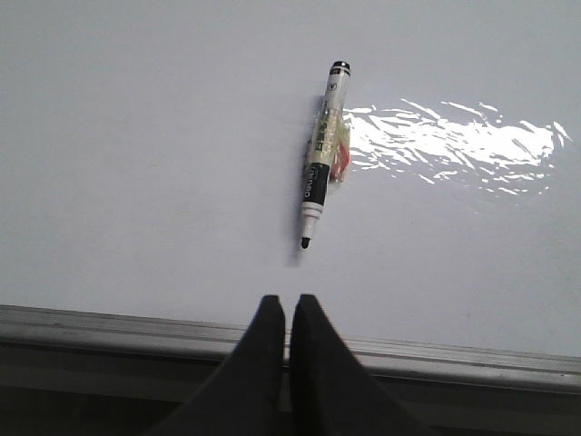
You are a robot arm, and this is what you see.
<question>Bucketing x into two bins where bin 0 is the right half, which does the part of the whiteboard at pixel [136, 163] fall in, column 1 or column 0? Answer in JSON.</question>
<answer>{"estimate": "column 1"}</answer>
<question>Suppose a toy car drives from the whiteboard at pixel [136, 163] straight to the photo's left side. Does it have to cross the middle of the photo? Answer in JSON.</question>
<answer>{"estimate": "no"}</answer>
